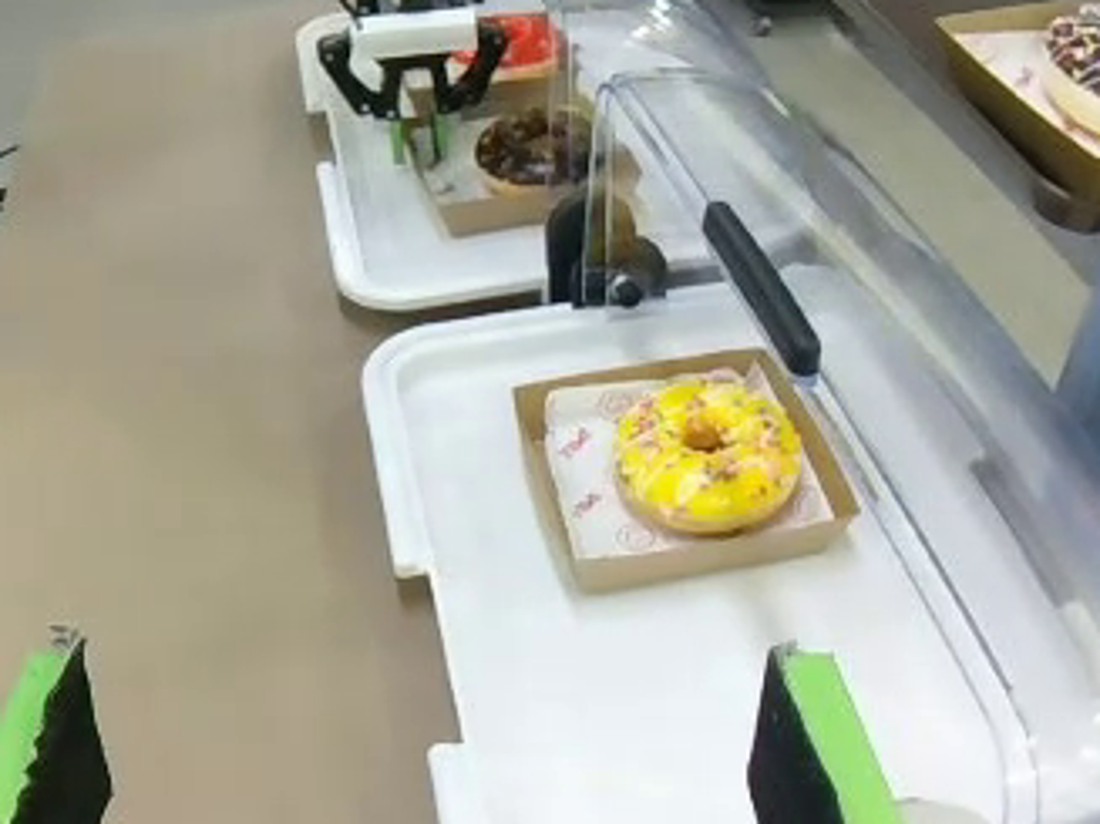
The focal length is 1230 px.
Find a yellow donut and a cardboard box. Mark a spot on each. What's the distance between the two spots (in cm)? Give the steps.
Yellow donut: at (711, 455), depth ≈ 57.7 cm
Cardboard box: at (768, 546), depth ≈ 54.9 cm
Difference in the image plane ≈ 4.6 cm
Depth difference = 57.7 - 54.9 = 2.8 cm
Straight-line distance = sqrt(difference in the image plane^2 + depth difference^2) = sqrt(4.6^2 + 2.8^2) = 5.4 cm
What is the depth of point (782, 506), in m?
0.56
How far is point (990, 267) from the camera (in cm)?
211.7
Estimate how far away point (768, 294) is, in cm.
40.6
